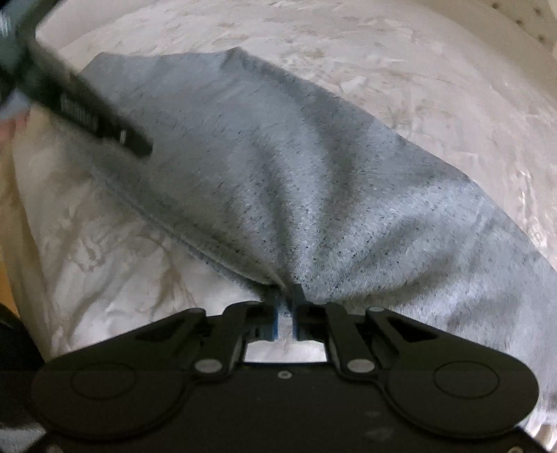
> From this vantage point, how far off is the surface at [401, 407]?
Approximately 4.0 cm.
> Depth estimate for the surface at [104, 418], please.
Its depth is about 3.2 cm.
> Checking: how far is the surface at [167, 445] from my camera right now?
3.1 cm or so.
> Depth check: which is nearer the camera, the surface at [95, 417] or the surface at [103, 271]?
The surface at [95, 417] is closest.
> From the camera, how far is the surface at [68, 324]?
Maybe 19.5 cm.
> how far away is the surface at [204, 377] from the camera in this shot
5.1 cm.
